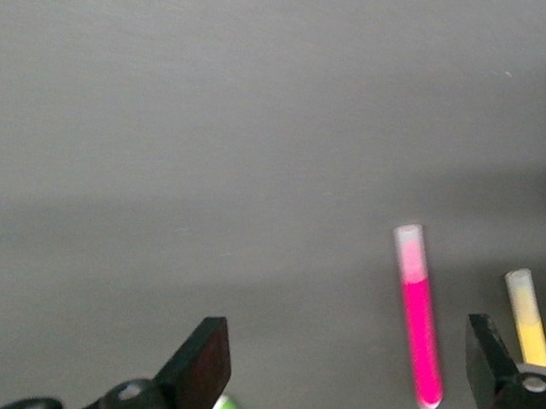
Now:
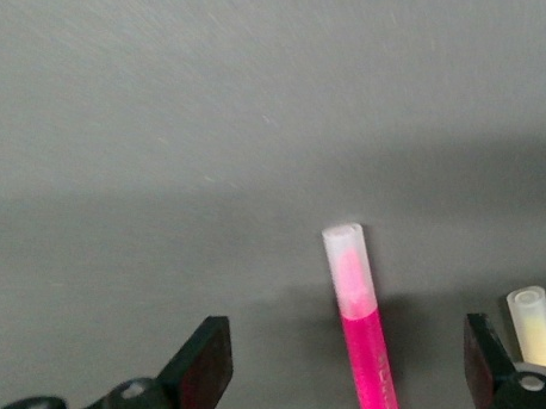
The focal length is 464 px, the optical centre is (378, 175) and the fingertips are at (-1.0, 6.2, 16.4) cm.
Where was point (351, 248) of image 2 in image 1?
[412, 239]
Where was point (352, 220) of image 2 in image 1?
[415, 221]
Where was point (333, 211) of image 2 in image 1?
[403, 215]
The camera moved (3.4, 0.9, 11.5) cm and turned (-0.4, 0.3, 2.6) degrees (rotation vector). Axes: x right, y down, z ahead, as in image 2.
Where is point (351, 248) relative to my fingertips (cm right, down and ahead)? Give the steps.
Match in image 1: (412, 239)
Lens distortion: small
With the camera's turn undone = (412, 239) rotated by (0.4, -0.3, -2.6) degrees = (412, 234)
Parallax in x = 412 - 351 = 61 px
Pixels from centre = 412 - 378 = 34 px
Depth = (focal length * move right - pixels from centre * move ahead) / parallax = (464 * 3.4 - 34 * 11.5) / 61 = (1577.6 - 391) / 61 = 1186.6 / 61 = 19.5 cm
Right of the camera = (x - centre x) * depth / focal length = (351 - 378) * 19.5 / 464 = -1.1 cm
Down from the camera = (y - centre y) * depth / focal length = (248 - 175) * 19.5 / 464 = 3.1 cm
From the fingertips = (right, down, depth) - fingertips = (-1.1, 3.1, 19.5) - (-1.0, 6.2, 16.4) = (-0.1, -3.1, 3.1) cm
Between the fingers? no
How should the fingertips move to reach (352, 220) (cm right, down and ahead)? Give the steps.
Match in image 1: (415, 221)
Lens distortion: small
With the camera's turn undone = (415, 221) rotated by (0.4, -0.3, -2.6) degrees = (415, 216)
Parallax in x = 415 - 352 = 63 px
Pixels from centre = 415 - 378 = 37 px
Depth = (focal length * move right - pixels from centre * move ahead) / parallax = (464 * 3.4 - 37 * 11.5) / 63 = (1577.6 - 425.5) / 63 = 1152.1 / 63 = 18.3 cm
Right of the camera = (x - centre x) * depth / focal length = (352 - 378) * 18.3 / 464 = -1.0 cm
Down from the camera = (y - centre y) * depth / focal length = (220 - 175) * 18.3 / 464 = 1.8 cm
From the fingertips = (right, down, depth) - fingertips = (-1.0, 1.8, 18.3) - (-1.0, 6.2, 16.4) = (0.0, -4.4, 1.9) cm
Between the fingers? no
